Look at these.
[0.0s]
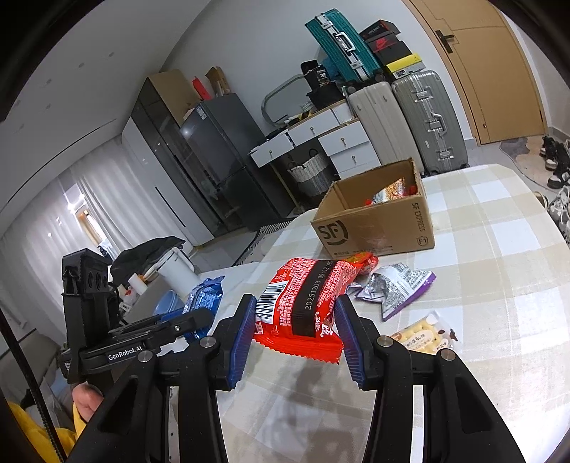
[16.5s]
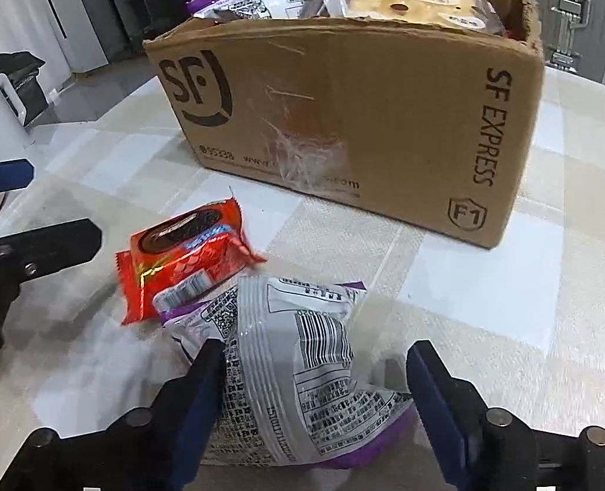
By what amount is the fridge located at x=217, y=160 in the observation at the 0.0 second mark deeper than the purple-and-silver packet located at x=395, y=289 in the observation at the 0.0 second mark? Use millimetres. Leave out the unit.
2146
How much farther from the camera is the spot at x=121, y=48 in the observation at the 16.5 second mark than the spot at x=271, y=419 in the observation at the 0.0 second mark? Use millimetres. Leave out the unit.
2270
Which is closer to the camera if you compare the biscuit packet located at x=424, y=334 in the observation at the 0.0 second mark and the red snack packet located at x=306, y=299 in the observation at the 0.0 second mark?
red snack packet
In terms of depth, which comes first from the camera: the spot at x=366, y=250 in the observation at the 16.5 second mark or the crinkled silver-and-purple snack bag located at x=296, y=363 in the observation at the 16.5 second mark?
crinkled silver-and-purple snack bag located at x=296, y=363 in the observation at the 16.5 second mark
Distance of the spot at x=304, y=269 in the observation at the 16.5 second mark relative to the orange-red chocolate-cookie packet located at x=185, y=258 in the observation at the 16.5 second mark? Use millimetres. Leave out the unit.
61
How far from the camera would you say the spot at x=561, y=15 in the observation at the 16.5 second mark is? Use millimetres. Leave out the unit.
881
